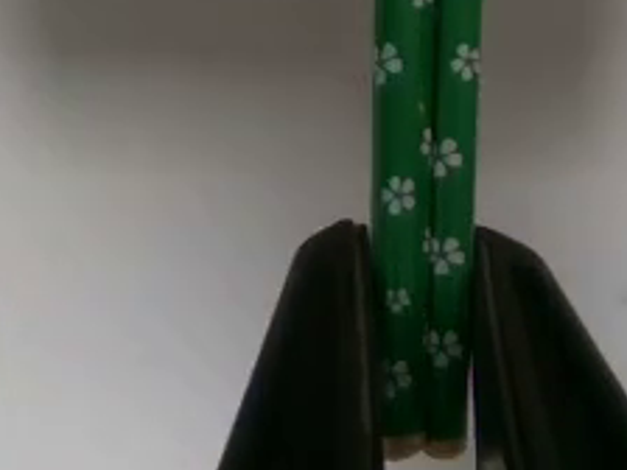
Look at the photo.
**Is point (208, 443) farther from the camera than point (331, 40), or is it the other way around?**
point (208, 443)

**For this image, determine the depth of point (524, 34). I need it in inches.**
6

**Kindly provide the distance between point (524, 34) and point (200, 460). I need it in inches.**
4

**What's the distance between point (513, 9) and point (578, 258) in inches?**
2

**At what distance from the camera does point (513, 9) appear in inches?**
6

**What distance is point (200, 460) from the camera at in inches?**
7

**How far away from the viewer does point (578, 258) sit in inches?**
7

**Between point (331, 40) and point (208, 443), what's the distance in inches?**
3

